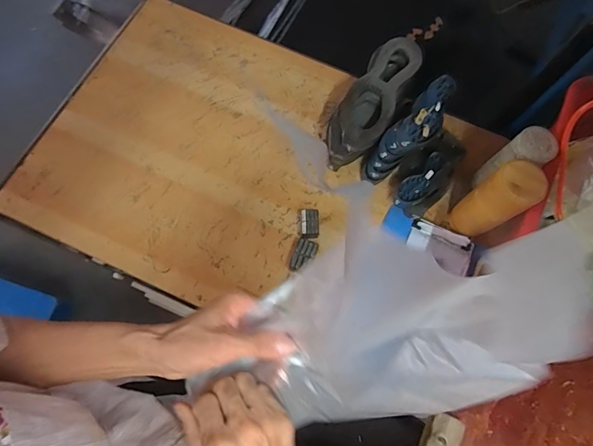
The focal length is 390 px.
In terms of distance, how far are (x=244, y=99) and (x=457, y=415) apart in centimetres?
71.5

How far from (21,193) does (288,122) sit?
0.557 m

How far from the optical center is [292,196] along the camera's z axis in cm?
80.5

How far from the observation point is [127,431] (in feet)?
1.193

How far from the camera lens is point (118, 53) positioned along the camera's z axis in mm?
898

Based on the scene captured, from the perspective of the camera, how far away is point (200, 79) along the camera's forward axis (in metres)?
0.887

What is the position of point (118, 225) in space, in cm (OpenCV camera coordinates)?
(-34.9, 0.4, 77.2)

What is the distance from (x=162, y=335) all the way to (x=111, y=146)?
2.023ft

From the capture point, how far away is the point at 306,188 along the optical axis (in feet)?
2.657

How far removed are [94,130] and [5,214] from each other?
240mm

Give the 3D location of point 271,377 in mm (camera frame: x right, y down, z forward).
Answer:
(-23, 139, 354)

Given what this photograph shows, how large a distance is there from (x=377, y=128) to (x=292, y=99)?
23.5cm

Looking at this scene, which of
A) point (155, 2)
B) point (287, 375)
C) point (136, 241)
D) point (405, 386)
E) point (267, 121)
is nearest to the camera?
point (405, 386)

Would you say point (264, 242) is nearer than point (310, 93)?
Yes

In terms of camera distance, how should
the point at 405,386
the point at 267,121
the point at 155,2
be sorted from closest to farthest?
the point at 405,386 < the point at 267,121 < the point at 155,2

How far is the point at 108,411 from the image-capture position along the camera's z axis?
15.53 inches

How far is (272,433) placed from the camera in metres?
0.326

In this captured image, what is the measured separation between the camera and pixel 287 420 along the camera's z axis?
13.51 inches

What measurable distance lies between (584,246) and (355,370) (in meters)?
0.678

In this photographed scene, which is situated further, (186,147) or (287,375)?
(186,147)

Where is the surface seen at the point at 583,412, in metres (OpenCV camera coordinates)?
(0.355, 0.234, 0.487)

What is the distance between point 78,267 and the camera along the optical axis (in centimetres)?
147.4
